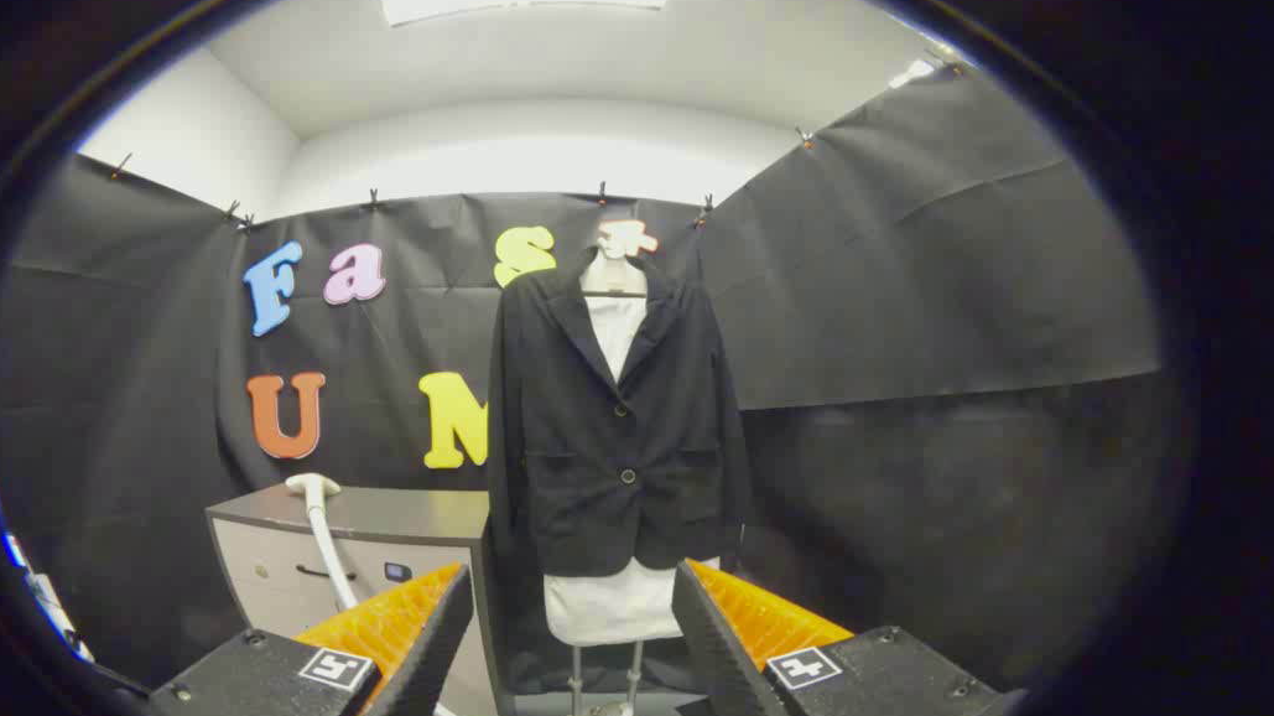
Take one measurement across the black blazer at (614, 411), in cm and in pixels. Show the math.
True size ≈ 47.1 cm
Endpoints: (488, 419), (736, 404)
Apparent size = √((736 − 488)² + (419 − 404)²) = 248 px
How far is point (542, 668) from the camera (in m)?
1.126
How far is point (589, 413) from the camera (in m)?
0.686
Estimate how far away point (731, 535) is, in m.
0.740
